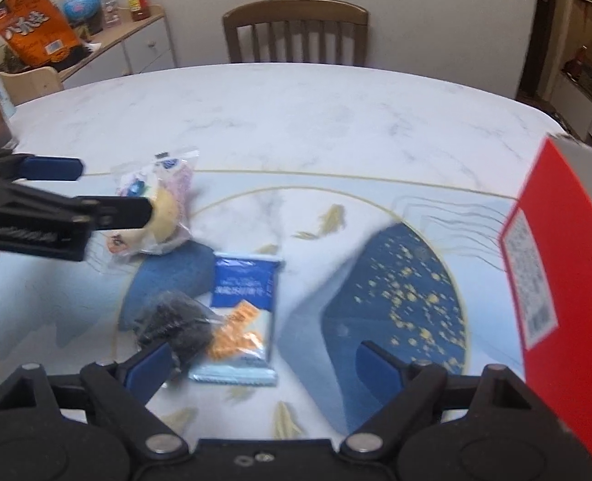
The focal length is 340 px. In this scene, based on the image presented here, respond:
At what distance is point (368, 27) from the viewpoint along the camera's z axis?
0.95 metres

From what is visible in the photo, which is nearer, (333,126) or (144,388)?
(144,388)

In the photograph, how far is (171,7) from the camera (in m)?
0.93

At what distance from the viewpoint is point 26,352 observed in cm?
19.4

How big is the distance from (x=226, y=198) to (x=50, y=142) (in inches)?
13.86

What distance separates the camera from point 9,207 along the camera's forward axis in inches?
4.01

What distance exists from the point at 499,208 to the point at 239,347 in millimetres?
272

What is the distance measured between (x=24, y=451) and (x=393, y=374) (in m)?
0.11

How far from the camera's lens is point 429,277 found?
0.24 meters

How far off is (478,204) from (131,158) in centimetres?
37.1

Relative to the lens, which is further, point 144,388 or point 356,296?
point 356,296

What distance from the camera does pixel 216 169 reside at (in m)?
0.33

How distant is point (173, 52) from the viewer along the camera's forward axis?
1.07 metres

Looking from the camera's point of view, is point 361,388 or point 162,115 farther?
point 162,115

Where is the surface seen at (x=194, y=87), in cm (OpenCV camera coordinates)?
(-15.1, -24.0, 47.1)

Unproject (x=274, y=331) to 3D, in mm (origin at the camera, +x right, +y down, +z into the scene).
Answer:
(-14, 58, 213)

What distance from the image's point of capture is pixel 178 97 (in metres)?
0.45

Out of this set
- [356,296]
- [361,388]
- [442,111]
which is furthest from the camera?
[442,111]

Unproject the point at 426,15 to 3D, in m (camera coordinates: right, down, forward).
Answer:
(0.444, -0.747, 0.882)

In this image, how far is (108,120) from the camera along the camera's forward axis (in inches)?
16.82

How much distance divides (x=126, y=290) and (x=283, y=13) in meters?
1.00

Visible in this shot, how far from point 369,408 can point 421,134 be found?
12.22 inches

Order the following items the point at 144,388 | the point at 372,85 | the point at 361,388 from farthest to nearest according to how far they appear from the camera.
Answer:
1. the point at 372,85
2. the point at 361,388
3. the point at 144,388
